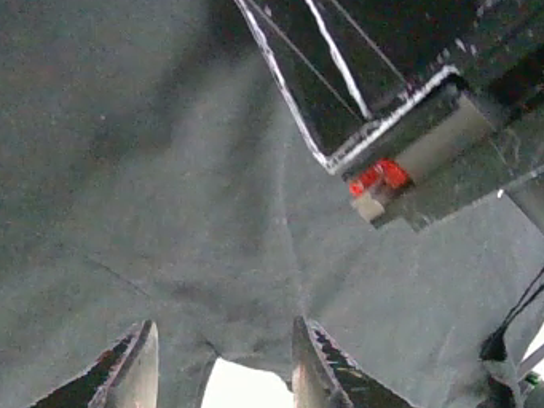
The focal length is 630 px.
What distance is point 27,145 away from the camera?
16.4 centimetres

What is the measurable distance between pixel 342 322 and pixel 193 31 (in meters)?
0.168

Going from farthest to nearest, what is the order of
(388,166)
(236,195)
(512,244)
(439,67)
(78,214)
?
1. (512,244)
2. (236,195)
3. (78,214)
4. (388,166)
5. (439,67)

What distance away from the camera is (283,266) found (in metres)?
0.253

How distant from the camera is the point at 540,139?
114 mm

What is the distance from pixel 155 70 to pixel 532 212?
0.364ft

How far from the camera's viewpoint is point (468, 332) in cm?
42.5

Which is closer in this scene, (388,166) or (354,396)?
(354,396)

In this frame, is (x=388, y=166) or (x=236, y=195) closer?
(x=388, y=166)

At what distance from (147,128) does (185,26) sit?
1.28 inches

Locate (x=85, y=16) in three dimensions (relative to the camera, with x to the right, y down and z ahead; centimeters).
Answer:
(-5.0, -5.0, 16.7)

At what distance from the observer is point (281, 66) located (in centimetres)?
17.0

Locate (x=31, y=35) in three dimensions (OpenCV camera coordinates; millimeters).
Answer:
(-61, -42, 158)

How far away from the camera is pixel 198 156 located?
20.8 cm

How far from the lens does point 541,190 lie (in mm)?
133

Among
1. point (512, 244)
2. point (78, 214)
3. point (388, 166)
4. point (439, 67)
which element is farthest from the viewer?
point (512, 244)

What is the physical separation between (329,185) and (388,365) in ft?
0.454

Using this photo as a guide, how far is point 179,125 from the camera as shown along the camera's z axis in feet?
0.653

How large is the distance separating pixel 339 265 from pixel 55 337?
0.143m

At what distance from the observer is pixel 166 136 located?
7.74 inches

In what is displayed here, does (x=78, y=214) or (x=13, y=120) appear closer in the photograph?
(x=13, y=120)

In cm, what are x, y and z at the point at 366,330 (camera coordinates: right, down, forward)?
(4.9, 6.6, 32.5)

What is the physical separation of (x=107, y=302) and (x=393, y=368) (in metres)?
0.212
